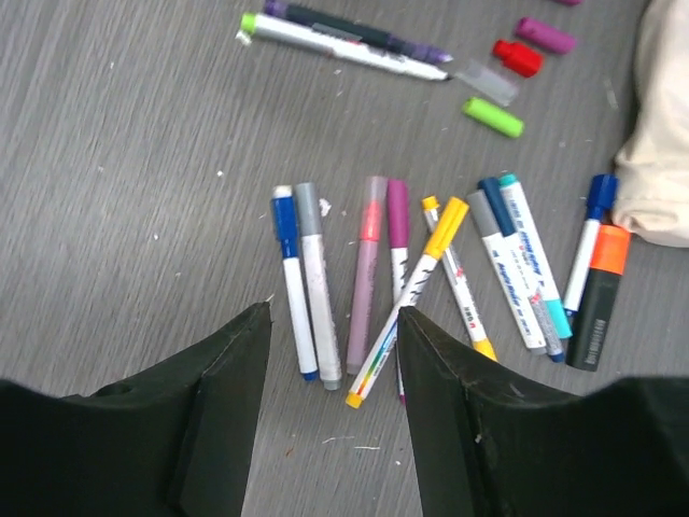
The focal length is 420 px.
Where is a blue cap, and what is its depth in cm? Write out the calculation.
Pixel: (604, 183)
Opposite edges: (597, 218), (606, 173)
Size in pixels = sqrt((606 - 597)^2 + (218 - 173)^2) = 46 px
Real size: about 3.3 cm
Distance = focal length * real size / size in pixels = 420 * 3.3 / 46 = 30.1 cm
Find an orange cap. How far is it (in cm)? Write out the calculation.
Pixel: (614, 239)
Opposite edges: (606, 270), (617, 226)
Size in pixels = sqrt((617 - 606)^2 + (270 - 226)^2) = 45 px
Real size: about 3.3 cm
Distance = focal length * real size / size in pixels = 420 * 3.3 / 45 = 30.8 cm
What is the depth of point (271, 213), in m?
0.24
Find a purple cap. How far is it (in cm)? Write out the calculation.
Pixel: (398, 196)
Opposite edges: (398, 180), (398, 248)
Size in pixels = 248 - 180 = 68 px
Real size: about 4.1 cm
Distance = focal length * real size / size in pixels = 420 * 4.1 / 68 = 25.3 cm
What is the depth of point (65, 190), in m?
0.22
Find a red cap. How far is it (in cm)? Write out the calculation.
Pixel: (522, 59)
Opposite edges: (494, 44), (540, 69)
Size in pixels = sqrt((540 - 494)^2 + (69 - 44)^2) = 52 px
Real size: about 3.6 cm
Distance = focal length * real size / size in pixels = 420 * 3.6 / 52 = 29.1 cm
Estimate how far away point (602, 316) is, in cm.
29.9
